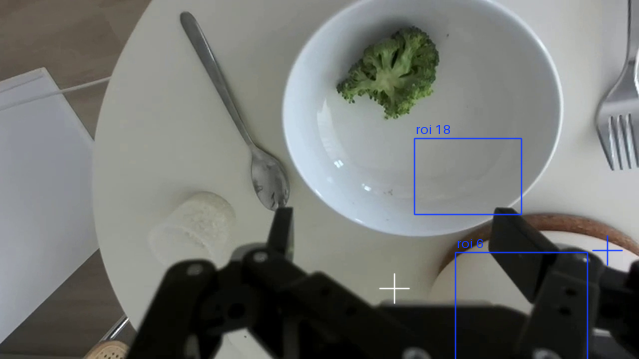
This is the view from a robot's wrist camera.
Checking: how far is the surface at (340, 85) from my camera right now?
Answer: The distance from the camera to the surface at (340, 85) is 0.279 meters.
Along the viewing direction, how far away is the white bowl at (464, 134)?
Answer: Along the camera's viewing axis, the white bowl at (464, 134) is 0.288 meters out.
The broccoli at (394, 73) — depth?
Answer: From where the picture was taken, the broccoli at (394, 73) is about 0.247 meters away.
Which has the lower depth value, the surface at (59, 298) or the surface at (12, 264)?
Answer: Weighing the surface at (59, 298) against the surface at (12, 264) for camera distance, the nearer is the surface at (12, 264).
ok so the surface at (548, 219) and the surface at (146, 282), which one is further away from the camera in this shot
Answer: Ranking the surface at (548, 219) and the surface at (146, 282) by depth, the farther comes out as the surface at (146, 282).
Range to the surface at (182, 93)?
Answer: The picture puts the surface at (182, 93) at a depth of 0.338 meters.
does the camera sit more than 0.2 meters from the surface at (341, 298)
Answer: No
